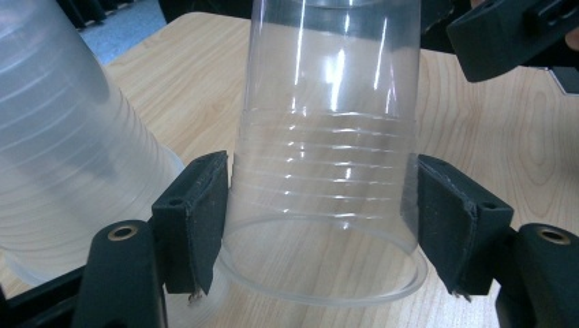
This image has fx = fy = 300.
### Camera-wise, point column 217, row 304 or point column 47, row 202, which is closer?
Point column 47, row 202.

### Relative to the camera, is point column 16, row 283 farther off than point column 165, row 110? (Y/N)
N.

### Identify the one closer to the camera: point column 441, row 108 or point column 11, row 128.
Point column 11, row 128.

